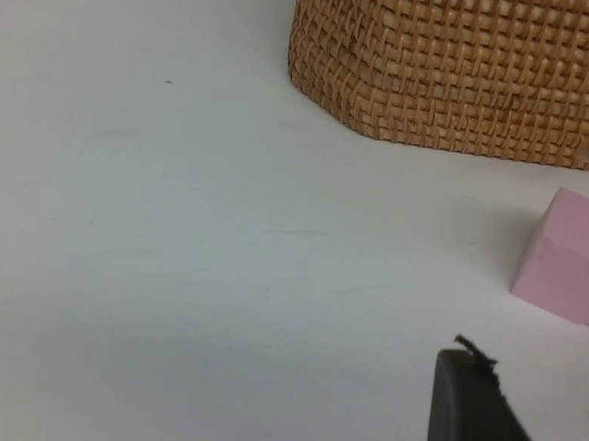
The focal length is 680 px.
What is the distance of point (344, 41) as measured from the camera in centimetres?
31.0

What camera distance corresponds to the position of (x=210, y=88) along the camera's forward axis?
34.6cm

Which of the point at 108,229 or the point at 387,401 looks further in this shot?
the point at 108,229

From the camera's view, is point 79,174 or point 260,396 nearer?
point 260,396

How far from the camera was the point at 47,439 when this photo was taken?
0.671 feet

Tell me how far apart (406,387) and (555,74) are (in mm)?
158

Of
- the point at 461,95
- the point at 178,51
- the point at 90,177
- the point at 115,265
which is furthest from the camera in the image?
the point at 178,51

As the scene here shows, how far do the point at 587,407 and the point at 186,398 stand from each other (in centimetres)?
14.0

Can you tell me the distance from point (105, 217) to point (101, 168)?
0.097ft

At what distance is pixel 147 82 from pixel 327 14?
96mm

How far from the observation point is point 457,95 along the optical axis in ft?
1.026

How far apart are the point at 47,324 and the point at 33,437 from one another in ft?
0.136

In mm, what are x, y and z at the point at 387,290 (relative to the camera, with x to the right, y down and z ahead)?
(36, 27, 268)

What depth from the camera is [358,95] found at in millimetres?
318

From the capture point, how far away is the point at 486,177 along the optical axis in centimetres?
32.8

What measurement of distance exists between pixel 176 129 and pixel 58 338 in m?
0.123

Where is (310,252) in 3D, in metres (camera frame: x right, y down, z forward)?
(0.006, 0.013, 0.276)

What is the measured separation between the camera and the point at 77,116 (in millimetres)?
314

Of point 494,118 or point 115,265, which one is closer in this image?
point 115,265

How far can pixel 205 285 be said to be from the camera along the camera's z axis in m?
0.256

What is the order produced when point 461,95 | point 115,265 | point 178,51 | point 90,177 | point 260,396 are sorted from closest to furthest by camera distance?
point 260,396 → point 115,265 → point 90,177 → point 461,95 → point 178,51

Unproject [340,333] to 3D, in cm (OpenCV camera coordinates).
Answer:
(1.7, 4.1, 25.0)

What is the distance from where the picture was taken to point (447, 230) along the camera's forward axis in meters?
0.298
